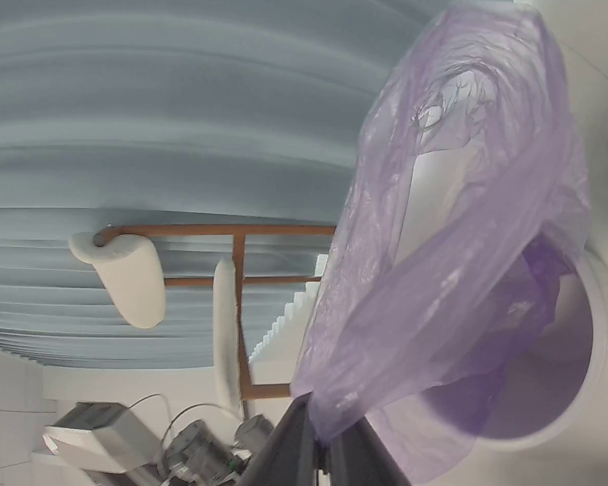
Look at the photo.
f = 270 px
which one closer to camera, the spot at x=306, y=266 or the spot at x=262, y=15?
A: the spot at x=262, y=15
B: the spot at x=306, y=266
-> A
which one closer to camera, the spot at x=119, y=223 or the spot at x=281, y=94?
A: the spot at x=281, y=94
B: the spot at x=119, y=223
-> A
How far is the spot at x=405, y=33 from me, looking through this camera?
A: 1326 mm
B: 2553 mm
C: 689 mm
D: 358 mm
-> D
depth from camera for the spot at x=230, y=52
A: 401 mm
B: 817 mm
C: 1665 mm
D: 3392 mm
-> A
Quick one: depth of the spot at x=205, y=65?
A: 589 mm
B: 407 mm
-> B
